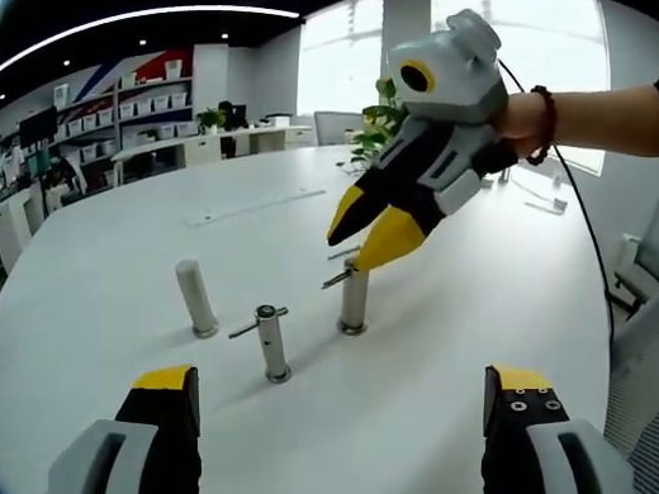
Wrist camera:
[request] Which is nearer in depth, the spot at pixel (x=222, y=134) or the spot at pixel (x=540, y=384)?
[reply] The spot at pixel (x=540, y=384)
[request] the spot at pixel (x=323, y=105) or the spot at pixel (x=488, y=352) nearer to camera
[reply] The spot at pixel (x=488, y=352)
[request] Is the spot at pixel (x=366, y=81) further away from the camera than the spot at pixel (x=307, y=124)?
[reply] No
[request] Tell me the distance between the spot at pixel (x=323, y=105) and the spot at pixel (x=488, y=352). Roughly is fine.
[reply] 14 feet
